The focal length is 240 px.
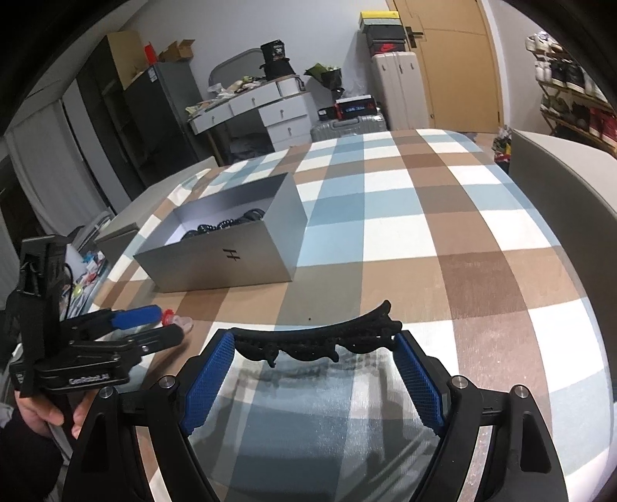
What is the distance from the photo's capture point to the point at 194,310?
217mm

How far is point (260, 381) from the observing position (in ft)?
0.476

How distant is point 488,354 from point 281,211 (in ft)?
0.622

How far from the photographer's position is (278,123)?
1.498 m

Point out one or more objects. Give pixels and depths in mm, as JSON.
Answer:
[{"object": "checked bench", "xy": [424, 239], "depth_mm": 197}]

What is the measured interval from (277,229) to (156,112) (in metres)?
2.224

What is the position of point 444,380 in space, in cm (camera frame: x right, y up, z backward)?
(4.7, -4.1, -7.0)

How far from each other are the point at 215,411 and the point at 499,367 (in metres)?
0.188

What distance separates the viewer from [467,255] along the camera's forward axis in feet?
0.555

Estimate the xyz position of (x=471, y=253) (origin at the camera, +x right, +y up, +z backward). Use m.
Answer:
(0.132, 0.013, -0.169)

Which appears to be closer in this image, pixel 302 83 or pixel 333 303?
pixel 333 303

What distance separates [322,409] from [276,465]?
4.6 centimetres

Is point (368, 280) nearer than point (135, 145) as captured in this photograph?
Yes

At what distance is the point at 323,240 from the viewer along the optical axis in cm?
23.7

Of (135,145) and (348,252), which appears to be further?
(135,145)

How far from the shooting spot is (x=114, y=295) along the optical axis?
0.304 m

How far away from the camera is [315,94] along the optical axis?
1589 mm

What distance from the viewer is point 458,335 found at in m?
0.128
